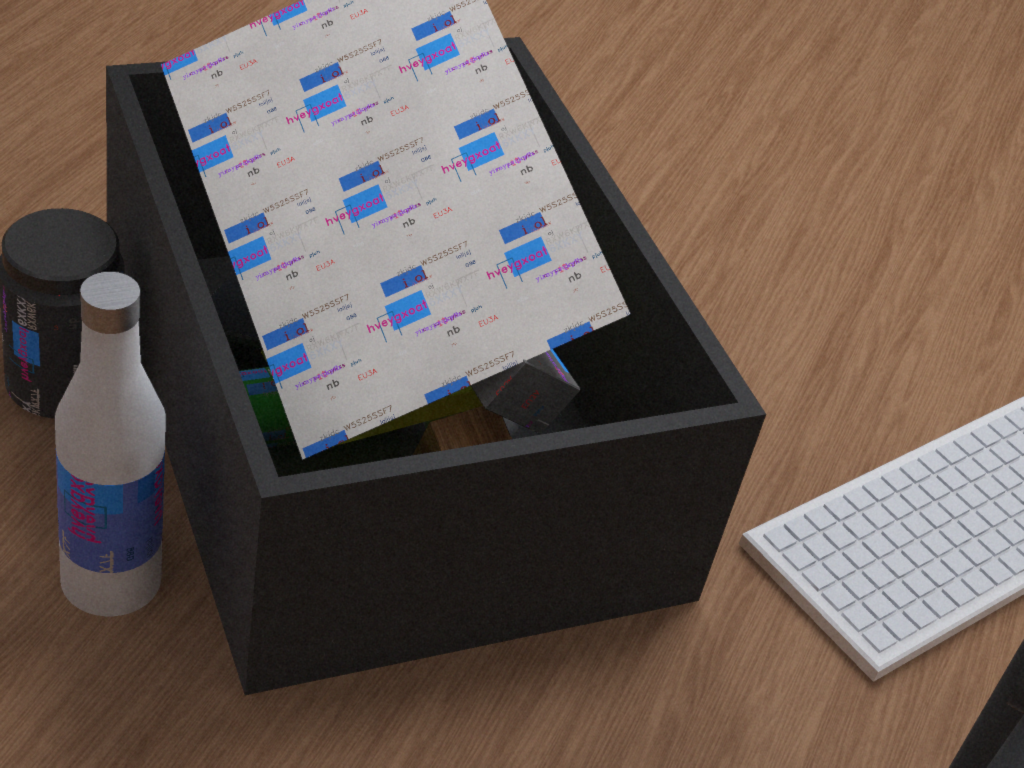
Q: Please estimate how far the jar near column 48, row 300 lies from the bottle near column 110, row 459.
Options: 32 centimeters | 17 centimeters
A: 17 centimeters
Q: From point column 418, row 636, how far is point column 411, row 327?
Options: 18 centimeters | 12 centimeters | 28 centimeters | 8 centimeters
A: 18 centimeters
Q: Find the distance between the bottle near column 110, row 459 and the camera.
Options: 289 centimeters | 135 centimeters | 93 centimeters | 198 centimeters
A: 93 centimeters
